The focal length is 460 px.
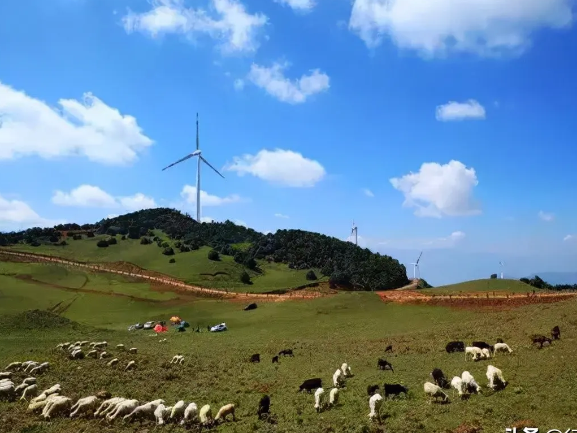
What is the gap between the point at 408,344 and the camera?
35337 millimetres

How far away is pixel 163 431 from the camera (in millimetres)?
18120

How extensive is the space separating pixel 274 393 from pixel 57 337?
2958 centimetres

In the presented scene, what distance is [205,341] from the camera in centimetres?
4455

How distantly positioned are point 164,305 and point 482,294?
47.3m

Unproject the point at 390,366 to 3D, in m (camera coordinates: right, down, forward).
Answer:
(6.06, 8.89, 26.59)

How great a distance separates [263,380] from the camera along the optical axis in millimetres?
26949

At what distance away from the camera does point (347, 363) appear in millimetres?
30563

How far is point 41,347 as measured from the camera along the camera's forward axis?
123 feet

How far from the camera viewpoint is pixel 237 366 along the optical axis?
31.7 metres

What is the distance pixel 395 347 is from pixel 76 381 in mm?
21837

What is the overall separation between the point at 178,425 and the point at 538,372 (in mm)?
16736

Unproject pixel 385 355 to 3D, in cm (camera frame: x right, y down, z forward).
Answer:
(684, 986, 3177)

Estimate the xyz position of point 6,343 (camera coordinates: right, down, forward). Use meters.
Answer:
(-23.94, 10.84, 39.77)

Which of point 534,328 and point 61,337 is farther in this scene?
point 61,337

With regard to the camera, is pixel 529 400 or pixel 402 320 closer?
pixel 529 400

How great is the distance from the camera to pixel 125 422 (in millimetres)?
19076

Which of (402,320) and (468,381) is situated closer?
(468,381)

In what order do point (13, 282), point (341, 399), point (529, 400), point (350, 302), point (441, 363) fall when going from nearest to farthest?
point (529, 400) → point (341, 399) → point (441, 363) → point (350, 302) → point (13, 282)

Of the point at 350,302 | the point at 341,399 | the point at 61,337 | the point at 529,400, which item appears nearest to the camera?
the point at 529,400

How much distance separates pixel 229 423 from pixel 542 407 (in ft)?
41.1

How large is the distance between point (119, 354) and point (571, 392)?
1157 inches

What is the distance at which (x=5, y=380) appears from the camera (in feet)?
76.6
